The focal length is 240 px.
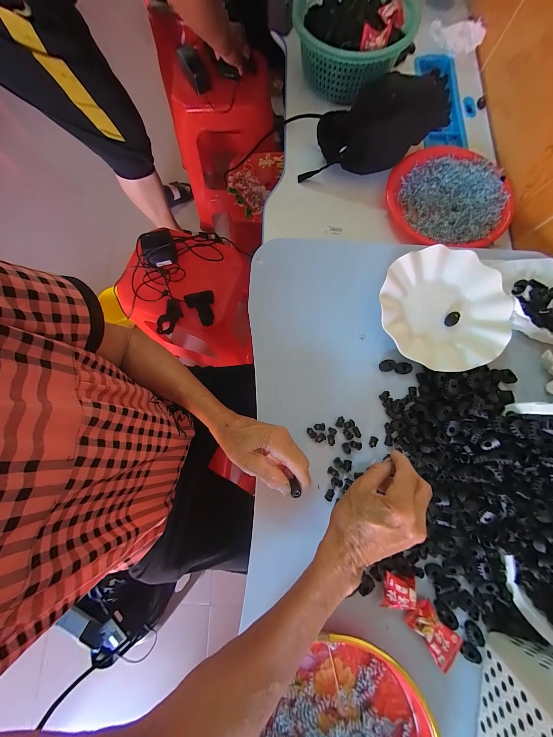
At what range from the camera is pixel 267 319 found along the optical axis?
37.4 cm

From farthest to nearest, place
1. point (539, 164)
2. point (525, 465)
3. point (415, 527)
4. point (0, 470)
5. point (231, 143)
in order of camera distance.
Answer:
point (231, 143) > point (539, 164) > point (525, 465) > point (415, 527) > point (0, 470)

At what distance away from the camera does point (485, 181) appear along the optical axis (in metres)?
0.438

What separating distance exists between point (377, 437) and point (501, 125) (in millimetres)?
725

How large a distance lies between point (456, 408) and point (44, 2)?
104.0cm

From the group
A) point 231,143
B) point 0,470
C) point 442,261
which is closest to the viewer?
point 0,470

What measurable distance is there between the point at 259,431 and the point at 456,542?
287 mm

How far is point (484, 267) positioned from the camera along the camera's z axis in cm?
34.5

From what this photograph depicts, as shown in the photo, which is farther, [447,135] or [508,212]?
[447,135]

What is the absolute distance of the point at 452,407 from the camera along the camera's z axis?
31.3 centimetres

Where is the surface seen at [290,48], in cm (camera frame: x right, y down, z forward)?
(3.6, -80.2, 59.3)

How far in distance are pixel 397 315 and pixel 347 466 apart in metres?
0.229

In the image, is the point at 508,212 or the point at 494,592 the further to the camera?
the point at 508,212

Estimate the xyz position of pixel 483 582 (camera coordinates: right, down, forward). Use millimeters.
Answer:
(259, 267, 295)

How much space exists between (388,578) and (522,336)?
38.5 centimetres

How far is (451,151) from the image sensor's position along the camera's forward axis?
458 millimetres

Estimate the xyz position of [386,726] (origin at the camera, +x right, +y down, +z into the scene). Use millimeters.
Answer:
(126, 409, 270)

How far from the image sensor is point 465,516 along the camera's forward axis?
30.4cm

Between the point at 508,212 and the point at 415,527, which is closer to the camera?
the point at 415,527

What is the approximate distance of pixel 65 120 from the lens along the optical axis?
2.008 feet

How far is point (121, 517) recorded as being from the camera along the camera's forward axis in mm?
286

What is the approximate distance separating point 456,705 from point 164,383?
55.2 cm

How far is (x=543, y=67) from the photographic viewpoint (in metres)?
0.444
